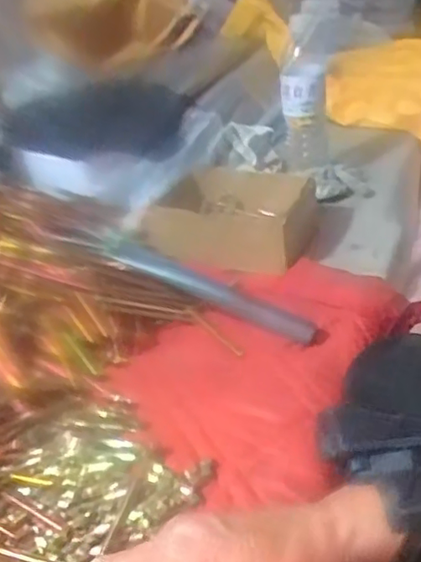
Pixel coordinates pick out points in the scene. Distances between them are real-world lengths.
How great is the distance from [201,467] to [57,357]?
199mm

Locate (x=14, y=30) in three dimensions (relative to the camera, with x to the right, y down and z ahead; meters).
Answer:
(-0.481, -0.609, 1.668)

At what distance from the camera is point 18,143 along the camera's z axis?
1.04m

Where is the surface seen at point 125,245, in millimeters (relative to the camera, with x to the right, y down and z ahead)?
(-87, -34, 649)

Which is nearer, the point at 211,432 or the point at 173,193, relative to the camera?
the point at 211,432

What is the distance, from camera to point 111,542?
1.409 ft

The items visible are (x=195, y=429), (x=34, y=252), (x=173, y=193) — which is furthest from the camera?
(x=173, y=193)

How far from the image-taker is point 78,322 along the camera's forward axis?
0.62m

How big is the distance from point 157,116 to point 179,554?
28.31 inches

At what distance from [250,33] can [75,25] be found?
375 millimetres

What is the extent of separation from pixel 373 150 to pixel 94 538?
86.6 cm

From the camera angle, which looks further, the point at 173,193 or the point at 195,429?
the point at 173,193

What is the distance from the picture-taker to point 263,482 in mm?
457

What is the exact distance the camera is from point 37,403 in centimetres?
56.1

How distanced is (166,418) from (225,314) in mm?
155

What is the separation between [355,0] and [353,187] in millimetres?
2005

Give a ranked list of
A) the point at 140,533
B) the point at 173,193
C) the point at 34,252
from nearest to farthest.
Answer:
the point at 140,533, the point at 34,252, the point at 173,193

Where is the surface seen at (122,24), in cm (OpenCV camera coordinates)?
(-16.9, -49.7, 131.3)

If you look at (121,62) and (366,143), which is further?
(121,62)

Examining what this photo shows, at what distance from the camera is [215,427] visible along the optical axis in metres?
0.51

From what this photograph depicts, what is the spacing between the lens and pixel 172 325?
66.3cm

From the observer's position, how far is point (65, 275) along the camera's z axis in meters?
0.65

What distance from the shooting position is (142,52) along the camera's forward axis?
1.25m
